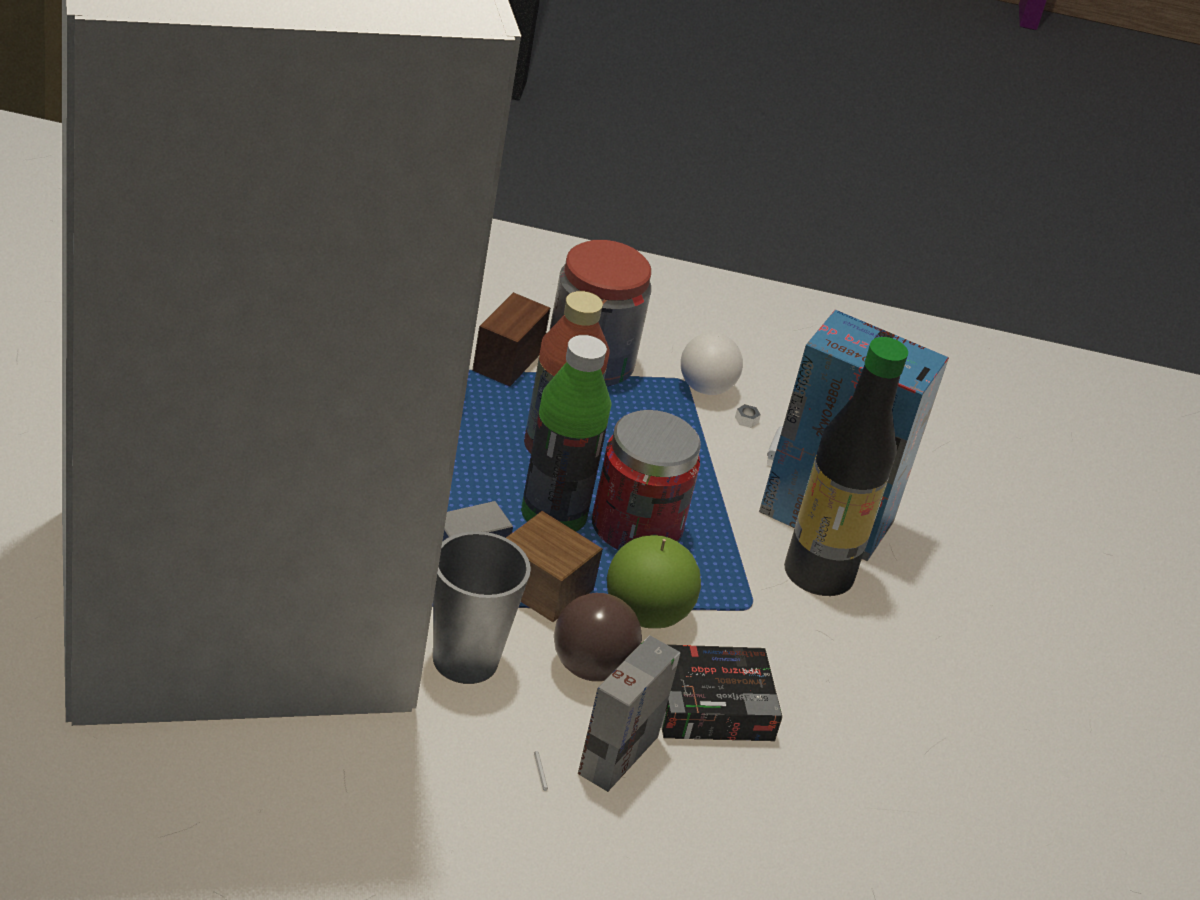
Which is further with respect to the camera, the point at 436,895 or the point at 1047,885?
the point at 1047,885

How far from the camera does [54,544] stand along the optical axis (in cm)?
156.9

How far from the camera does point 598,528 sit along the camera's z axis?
1.666 metres

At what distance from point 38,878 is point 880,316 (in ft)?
3.355

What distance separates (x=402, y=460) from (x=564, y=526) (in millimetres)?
297

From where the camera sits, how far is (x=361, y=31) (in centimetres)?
113.0

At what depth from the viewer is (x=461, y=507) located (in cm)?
167.7

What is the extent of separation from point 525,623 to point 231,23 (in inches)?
24.29

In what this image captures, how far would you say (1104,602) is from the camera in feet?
5.651

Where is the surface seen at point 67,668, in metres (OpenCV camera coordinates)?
(-0.365, 0.150, 1.396)

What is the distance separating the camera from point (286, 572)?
1.376 metres

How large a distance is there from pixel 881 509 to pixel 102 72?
799 millimetres

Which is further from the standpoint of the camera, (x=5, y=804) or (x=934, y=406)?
(x=934, y=406)

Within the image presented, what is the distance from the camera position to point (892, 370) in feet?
5.069

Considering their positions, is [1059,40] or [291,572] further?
[1059,40]

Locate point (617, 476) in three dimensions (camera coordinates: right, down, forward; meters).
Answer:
(0.014, 0.021, 1.623)

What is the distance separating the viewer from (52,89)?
9.495 ft
